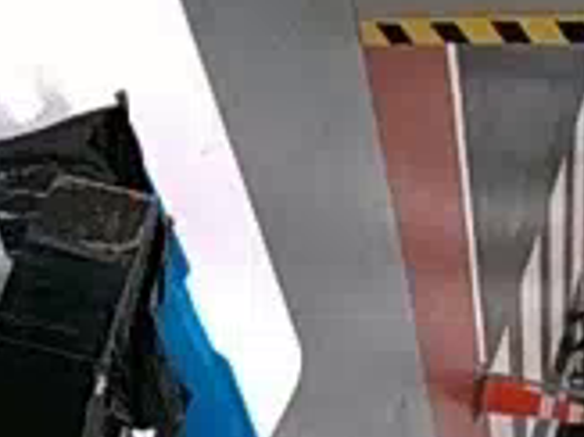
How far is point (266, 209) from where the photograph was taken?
234.4 centimetres

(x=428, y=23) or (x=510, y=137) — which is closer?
(x=428, y=23)

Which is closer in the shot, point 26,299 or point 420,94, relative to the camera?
point 26,299

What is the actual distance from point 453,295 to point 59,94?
12.896ft

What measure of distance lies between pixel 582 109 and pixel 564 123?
2.409 ft

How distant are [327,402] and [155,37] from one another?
255.7cm

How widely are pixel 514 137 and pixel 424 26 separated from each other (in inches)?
96.84

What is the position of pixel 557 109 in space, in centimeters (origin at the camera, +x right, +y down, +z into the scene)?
(187.2, -76.5, 590.8)

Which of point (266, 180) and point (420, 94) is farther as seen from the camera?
point (420, 94)

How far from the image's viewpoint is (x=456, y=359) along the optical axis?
14.561 feet

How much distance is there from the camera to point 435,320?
158.01 inches

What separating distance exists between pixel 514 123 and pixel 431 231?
4.609 feet

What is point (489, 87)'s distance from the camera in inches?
168.97

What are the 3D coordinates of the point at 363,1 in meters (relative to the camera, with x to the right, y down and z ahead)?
(0.222, -0.702, 2.657)

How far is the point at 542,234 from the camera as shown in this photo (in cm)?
611.0

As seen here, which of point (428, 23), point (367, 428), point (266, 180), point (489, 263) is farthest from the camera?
point (489, 263)

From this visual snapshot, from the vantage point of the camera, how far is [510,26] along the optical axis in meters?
2.514

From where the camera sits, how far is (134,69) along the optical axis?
54.1 centimetres

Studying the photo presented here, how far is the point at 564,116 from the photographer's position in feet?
20.371

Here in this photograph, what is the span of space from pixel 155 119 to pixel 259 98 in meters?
1.686

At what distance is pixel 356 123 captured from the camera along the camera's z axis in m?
2.842

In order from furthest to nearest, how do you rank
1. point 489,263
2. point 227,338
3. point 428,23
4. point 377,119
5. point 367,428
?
point 489,263 → point 367,428 → point 377,119 → point 428,23 → point 227,338

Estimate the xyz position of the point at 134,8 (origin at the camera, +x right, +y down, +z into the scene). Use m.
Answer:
(-0.109, -0.142, 0.536)
